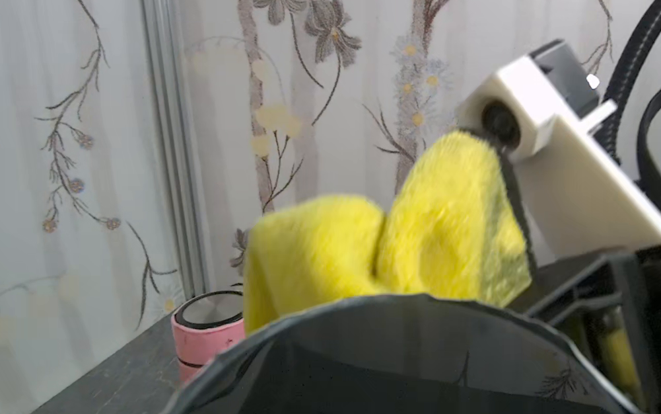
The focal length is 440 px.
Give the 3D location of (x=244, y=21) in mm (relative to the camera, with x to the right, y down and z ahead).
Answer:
(-136, -293, 777)

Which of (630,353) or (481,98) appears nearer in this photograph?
(630,353)

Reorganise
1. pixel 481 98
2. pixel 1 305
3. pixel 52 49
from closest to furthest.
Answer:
pixel 481 98 < pixel 1 305 < pixel 52 49

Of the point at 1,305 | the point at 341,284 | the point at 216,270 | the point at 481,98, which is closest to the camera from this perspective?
the point at 341,284

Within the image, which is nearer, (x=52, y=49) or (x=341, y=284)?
(x=341, y=284)

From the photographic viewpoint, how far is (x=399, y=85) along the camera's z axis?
0.715 metres

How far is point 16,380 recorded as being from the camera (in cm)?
66.0

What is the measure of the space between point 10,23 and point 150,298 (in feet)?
1.446

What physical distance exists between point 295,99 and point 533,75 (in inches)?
25.86

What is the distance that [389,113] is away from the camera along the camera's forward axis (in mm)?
732

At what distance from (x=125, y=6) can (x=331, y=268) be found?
807mm

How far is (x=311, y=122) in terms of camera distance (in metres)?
0.783

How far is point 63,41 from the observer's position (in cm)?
69.7

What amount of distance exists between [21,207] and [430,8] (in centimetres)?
62.5

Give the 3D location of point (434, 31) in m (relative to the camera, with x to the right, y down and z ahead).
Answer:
(0.167, -0.259, 0.675)

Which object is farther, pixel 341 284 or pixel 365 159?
pixel 365 159

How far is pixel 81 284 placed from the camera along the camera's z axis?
741 mm

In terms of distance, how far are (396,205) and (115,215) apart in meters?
0.753

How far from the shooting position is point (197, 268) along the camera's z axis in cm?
91.9

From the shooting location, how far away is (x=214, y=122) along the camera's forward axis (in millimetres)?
846

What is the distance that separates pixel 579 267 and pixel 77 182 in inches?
29.31

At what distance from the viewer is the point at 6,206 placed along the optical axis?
2.112 feet

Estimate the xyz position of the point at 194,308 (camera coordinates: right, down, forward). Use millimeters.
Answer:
(-106, 77, 386)
